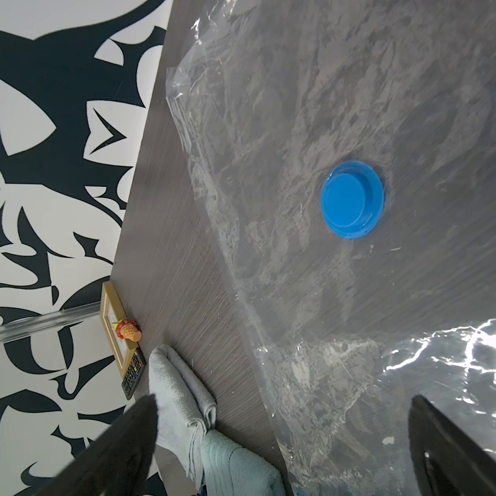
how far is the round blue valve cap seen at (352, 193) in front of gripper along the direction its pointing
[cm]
13.2 centimeters.
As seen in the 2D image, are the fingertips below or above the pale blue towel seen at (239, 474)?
Above.
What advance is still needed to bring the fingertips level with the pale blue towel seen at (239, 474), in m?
0.133 meters.
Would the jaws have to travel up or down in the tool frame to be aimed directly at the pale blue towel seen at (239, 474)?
Down.
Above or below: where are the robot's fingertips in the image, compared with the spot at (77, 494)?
Above.
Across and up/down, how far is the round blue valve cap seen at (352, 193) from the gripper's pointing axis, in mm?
Right: 45 millimeters; up: 33 millimeters.
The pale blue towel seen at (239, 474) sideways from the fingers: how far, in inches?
Left: 2.4 inches.
